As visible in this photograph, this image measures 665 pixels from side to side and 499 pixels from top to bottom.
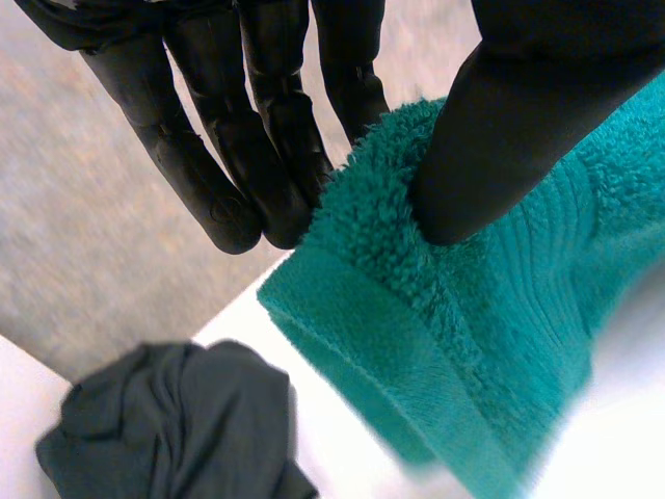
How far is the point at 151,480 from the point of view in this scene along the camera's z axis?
1.303ft

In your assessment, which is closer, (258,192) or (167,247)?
(258,192)

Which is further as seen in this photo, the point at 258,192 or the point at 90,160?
the point at 90,160

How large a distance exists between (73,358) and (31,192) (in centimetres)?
25.3

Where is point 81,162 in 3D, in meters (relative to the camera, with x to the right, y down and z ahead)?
(-0.353, -0.127, 0.567)

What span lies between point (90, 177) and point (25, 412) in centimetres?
31.3

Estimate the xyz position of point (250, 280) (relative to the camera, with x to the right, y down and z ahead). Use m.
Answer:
(-0.145, 0.048, 0.719)

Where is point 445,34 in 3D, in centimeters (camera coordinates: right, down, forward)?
(28.1, -54.9, 101.8)

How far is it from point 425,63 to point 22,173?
2.891ft

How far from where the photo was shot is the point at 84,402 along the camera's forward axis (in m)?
0.514

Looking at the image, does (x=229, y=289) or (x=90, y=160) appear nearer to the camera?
(x=90, y=160)

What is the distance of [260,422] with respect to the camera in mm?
363

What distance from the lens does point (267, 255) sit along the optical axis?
721mm

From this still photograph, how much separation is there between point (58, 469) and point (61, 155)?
39.3 cm

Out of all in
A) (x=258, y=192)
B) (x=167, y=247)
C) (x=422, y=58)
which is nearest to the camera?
(x=258, y=192)

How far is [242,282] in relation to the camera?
2.337 ft

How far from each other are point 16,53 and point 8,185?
167mm

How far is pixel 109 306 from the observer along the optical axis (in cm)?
62.5

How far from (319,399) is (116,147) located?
457 millimetres

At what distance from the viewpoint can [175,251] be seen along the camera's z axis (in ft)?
2.128

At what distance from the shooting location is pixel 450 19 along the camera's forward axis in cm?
101.5

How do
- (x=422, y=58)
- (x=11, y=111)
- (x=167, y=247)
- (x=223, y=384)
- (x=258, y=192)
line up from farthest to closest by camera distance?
(x=422, y=58) > (x=167, y=247) > (x=11, y=111) > (x=223, y=384) > (x=258, y=192)

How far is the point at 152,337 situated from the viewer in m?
0.664
